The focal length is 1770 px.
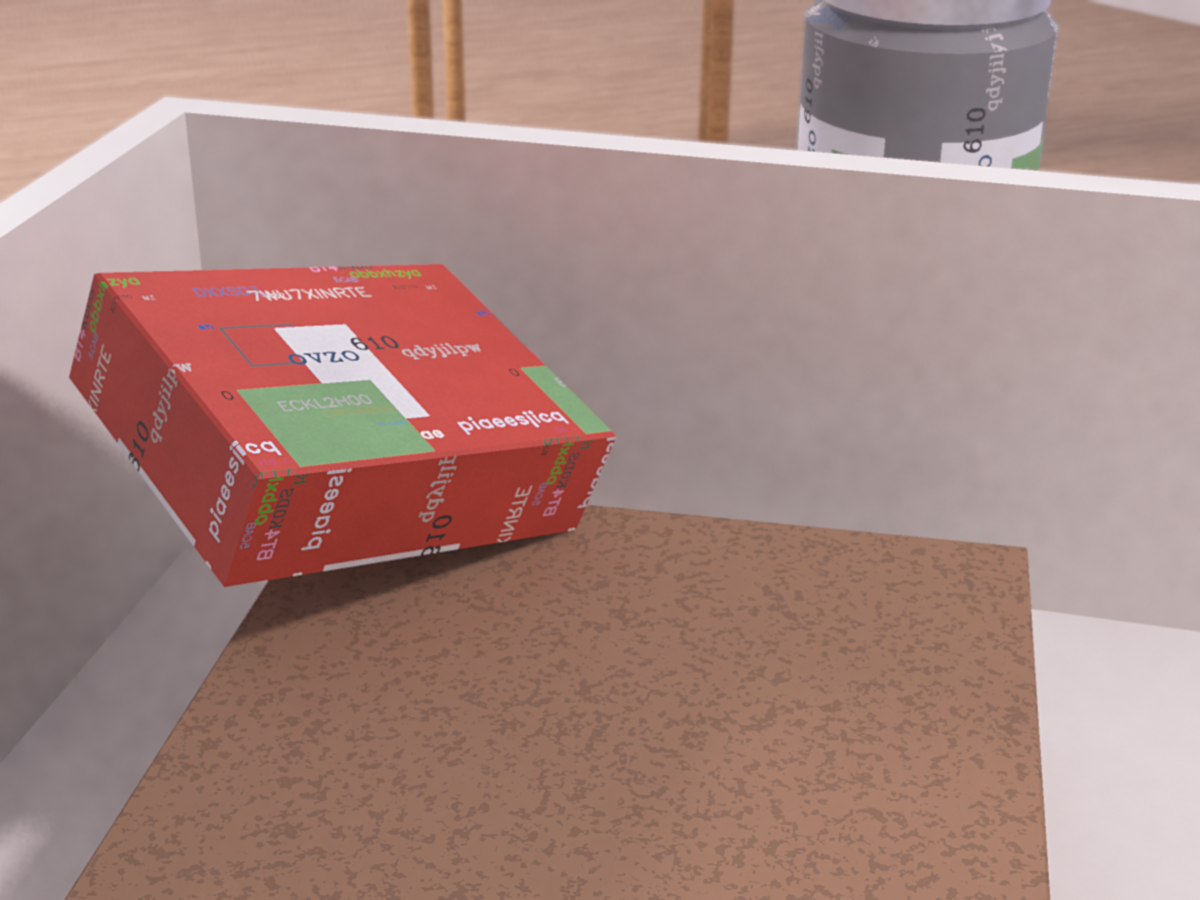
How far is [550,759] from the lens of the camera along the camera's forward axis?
1.087ft

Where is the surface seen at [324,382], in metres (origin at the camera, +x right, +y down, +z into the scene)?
(-0.057, -0.014, 0.365)

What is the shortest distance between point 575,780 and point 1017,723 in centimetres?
8.7

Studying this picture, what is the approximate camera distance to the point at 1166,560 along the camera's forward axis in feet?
1.486

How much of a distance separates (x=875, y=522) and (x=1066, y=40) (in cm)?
315.2

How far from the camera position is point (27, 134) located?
2856 mm

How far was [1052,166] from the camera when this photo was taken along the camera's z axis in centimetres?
275.9

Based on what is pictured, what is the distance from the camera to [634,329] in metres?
0.459

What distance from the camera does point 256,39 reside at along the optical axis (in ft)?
11.029

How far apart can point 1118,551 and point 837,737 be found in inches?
5.89

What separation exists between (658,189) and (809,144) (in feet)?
0.278

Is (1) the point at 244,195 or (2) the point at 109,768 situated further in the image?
(1) the point at 244,195

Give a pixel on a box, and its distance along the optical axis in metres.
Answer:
(332, 414), 0.356 metres

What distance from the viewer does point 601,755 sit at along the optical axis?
0.332 meters

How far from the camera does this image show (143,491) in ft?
1.520

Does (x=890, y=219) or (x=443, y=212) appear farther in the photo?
(x=443, y=212)

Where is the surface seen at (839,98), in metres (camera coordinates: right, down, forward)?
(0.066, -0.097, 0.489)

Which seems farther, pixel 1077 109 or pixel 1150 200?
pixel 1077 109
